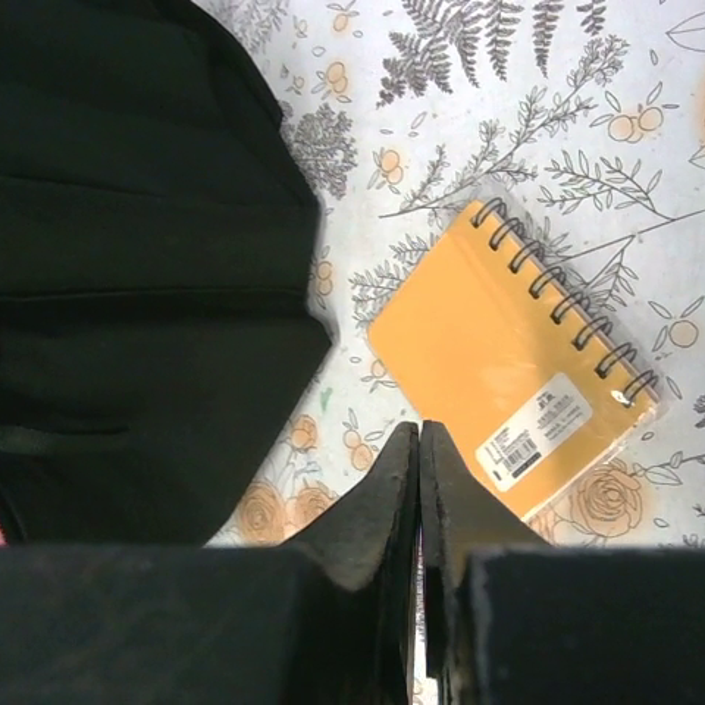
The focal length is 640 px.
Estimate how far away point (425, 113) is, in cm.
27.6
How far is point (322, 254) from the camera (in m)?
0.311
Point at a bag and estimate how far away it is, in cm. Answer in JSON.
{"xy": [62, 338], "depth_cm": 20.6}
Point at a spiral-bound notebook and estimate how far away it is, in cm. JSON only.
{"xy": [507, 366], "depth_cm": 23.9}
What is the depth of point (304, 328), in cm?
28.4
